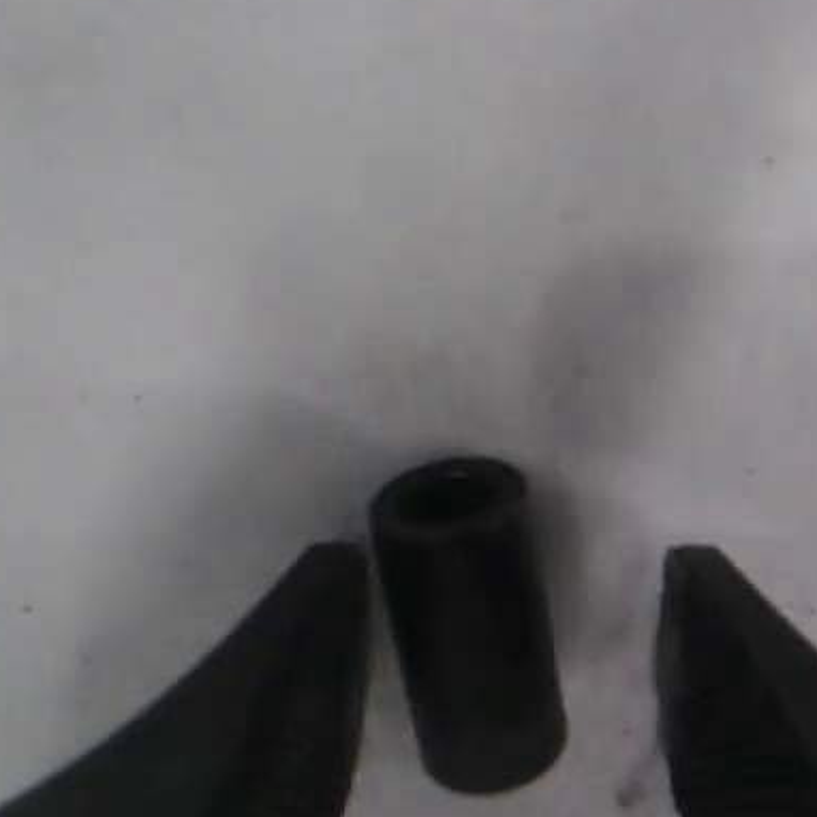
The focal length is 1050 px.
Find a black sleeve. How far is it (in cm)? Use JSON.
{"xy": [467, 627], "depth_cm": 11.1}
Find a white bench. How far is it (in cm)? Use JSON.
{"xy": [135, 163], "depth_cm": 11.2}
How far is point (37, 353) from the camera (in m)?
0.118
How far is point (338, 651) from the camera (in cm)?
10.0
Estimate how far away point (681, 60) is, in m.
0.114
